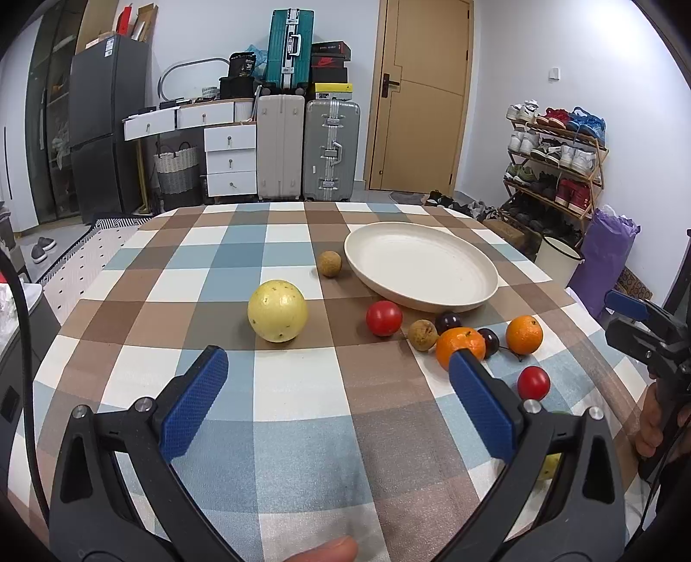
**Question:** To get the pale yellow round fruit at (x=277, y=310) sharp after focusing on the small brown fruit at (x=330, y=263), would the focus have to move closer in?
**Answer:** yes

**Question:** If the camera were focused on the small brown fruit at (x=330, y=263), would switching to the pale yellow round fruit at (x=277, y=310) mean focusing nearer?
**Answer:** yes

